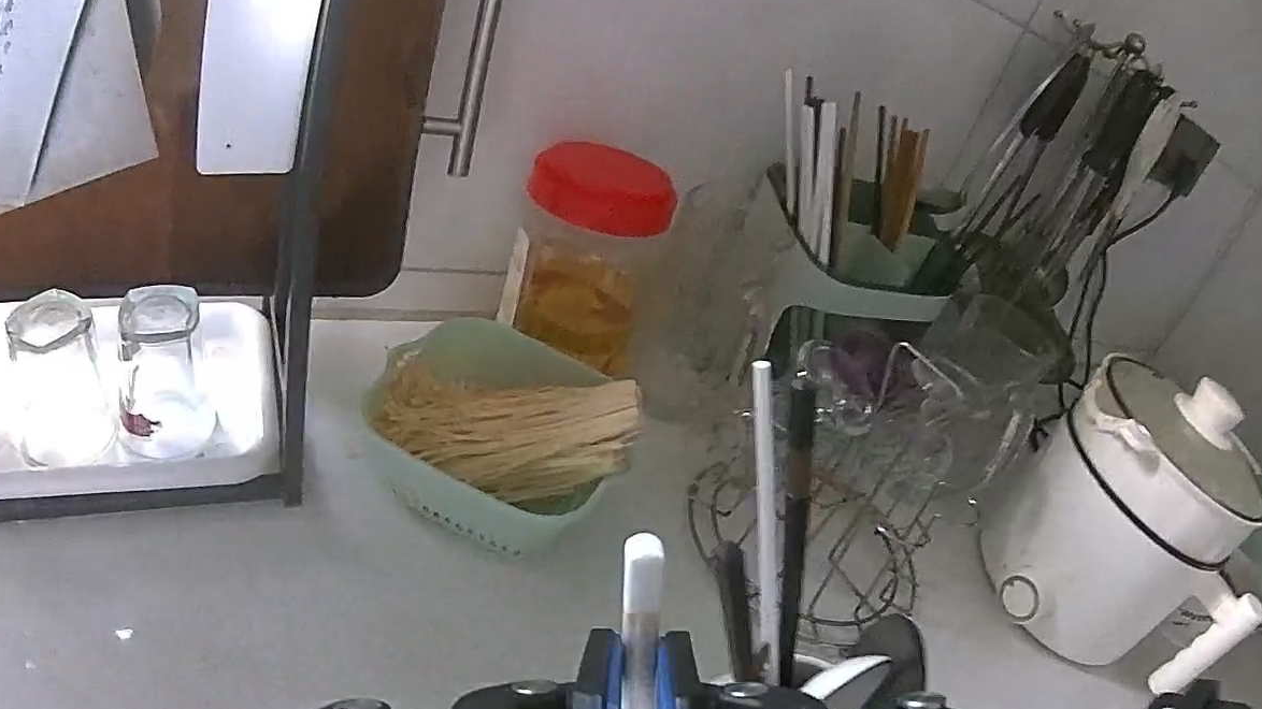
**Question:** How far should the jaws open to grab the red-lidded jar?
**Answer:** I'd put it at 3.3 inches.

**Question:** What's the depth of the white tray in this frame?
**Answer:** It's roughly 18.9 inches from the lens.

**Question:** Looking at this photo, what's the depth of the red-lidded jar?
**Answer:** Close to 18.4 inches.

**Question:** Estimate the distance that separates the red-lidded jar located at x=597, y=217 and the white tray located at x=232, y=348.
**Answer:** 9.9 inches or so.

